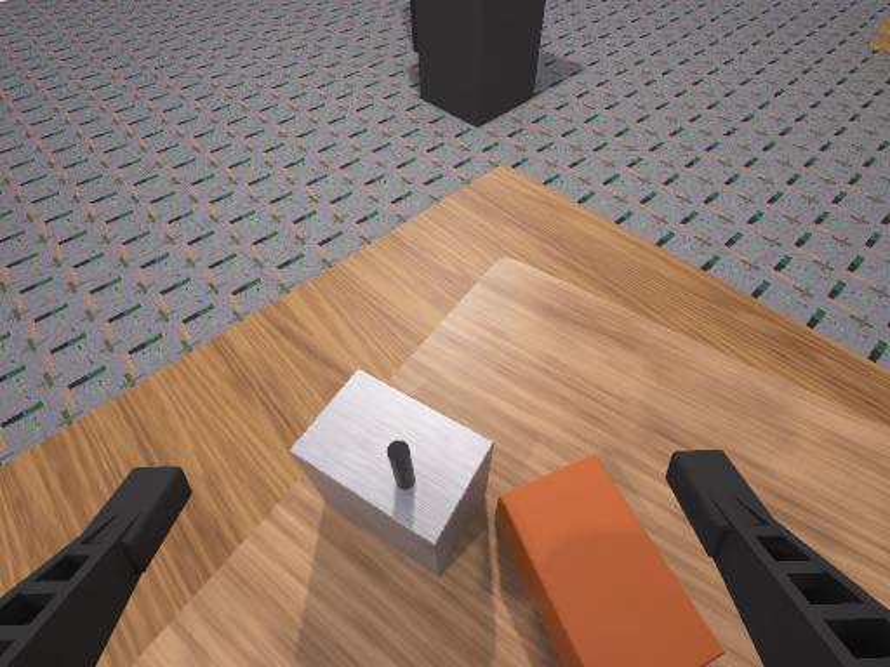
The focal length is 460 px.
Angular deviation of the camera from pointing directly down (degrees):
37
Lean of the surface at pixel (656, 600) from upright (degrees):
90
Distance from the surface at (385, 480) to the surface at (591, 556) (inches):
4
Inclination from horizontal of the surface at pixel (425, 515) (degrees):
0
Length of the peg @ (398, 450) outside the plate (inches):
1
